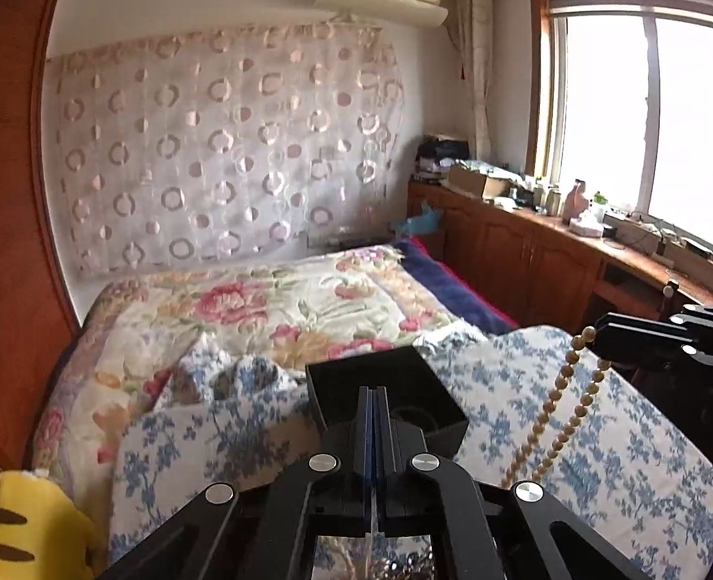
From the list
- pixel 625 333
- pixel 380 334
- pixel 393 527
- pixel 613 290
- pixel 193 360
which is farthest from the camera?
pixel 613 290

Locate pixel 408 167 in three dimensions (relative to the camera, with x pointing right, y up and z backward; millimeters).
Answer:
(368, 886, -2252)

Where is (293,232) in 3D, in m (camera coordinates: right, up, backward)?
(-0.416, 0.379, -2.136)

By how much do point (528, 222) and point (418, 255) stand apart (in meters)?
0.578

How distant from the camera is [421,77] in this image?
1975 mm

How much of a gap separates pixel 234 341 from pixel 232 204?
1.250 metres

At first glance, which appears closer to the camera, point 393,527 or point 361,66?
point 393,527

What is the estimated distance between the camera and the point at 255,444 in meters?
0.307

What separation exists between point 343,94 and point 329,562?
2205 millimetres

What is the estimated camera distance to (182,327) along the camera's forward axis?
0.984 meters

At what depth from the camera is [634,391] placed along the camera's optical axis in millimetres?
347

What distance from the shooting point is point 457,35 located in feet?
5.999

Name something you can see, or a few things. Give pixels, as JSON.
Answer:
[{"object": "thin chain", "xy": [373, 535]}]

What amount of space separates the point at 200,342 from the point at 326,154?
1.531 meters

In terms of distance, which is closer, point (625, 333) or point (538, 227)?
point (625, 333)

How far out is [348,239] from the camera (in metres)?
2.254

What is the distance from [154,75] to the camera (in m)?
1.342

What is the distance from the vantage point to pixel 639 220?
119.6 centimetres
